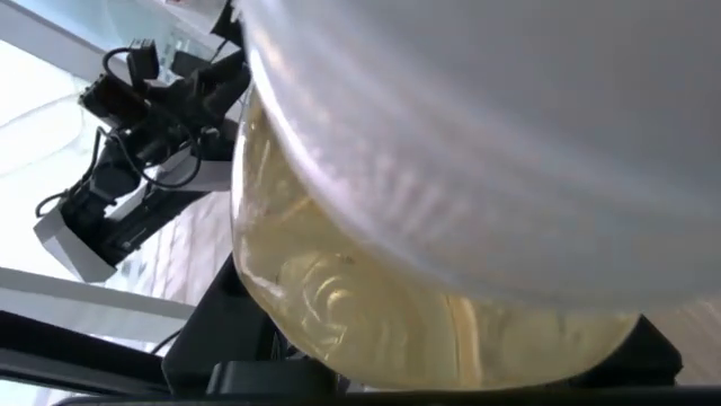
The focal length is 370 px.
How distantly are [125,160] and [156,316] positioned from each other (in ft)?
5.162

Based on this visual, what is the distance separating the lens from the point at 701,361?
0.961 feet

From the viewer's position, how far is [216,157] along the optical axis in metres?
0.564

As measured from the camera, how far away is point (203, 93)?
53.4cm

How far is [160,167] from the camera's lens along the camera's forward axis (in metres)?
0.554

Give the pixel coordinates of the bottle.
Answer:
(452, 281)

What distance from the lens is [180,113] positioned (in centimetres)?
52.7

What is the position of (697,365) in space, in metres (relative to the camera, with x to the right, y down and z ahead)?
(0.271, 0.132, 0.293)

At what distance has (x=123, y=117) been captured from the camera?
0.501 meters

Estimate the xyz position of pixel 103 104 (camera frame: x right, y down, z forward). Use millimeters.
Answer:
(-336, -127, 480)

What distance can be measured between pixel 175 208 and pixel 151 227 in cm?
4.8

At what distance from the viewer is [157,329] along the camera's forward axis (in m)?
1.863

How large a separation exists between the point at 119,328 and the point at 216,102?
1.777 m

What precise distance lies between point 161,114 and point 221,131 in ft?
0.270

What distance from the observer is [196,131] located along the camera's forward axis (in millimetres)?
540
